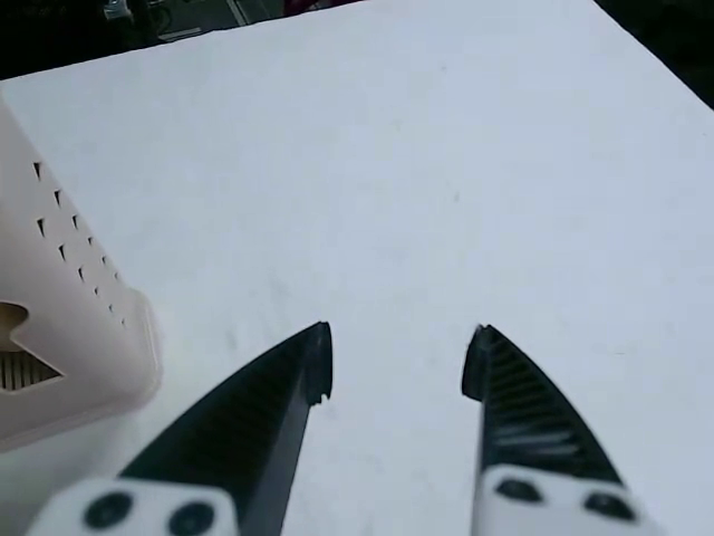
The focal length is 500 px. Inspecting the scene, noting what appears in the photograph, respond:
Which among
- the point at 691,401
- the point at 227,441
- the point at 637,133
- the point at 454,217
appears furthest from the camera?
the point at 637,133

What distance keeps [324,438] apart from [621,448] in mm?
157

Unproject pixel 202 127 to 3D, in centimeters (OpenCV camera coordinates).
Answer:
(-11.9, -10.1, 36.3)

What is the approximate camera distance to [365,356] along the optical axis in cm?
28.5

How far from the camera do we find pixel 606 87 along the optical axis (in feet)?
1.338

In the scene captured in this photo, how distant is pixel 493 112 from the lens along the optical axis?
38.7 cm

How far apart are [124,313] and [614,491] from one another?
0.753 ft

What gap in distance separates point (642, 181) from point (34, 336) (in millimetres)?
373

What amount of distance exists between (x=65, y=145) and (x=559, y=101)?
0.366 metres

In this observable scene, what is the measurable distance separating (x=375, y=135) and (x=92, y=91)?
21.3cm

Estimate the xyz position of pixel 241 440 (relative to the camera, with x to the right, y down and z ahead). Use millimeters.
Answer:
(-22, 31, 89)

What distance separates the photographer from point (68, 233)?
0.638ft

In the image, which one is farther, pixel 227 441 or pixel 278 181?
pixel 278 181

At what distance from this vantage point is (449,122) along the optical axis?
1.244 ft

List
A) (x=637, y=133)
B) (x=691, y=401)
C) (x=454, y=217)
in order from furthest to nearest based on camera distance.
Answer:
(x=637, y=133) > (x=454, y=217) > (x=691, y=401)

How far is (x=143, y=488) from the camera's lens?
0.076 metres

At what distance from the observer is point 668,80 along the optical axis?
16.41 inches

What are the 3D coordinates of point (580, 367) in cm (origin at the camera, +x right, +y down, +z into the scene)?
(12.2, 5.7, 28.8)

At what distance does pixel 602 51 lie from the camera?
43.0cm

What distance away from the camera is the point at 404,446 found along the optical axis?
0.860 feet

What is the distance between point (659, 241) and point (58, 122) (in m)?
0.423

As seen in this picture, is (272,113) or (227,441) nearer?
(227,441)
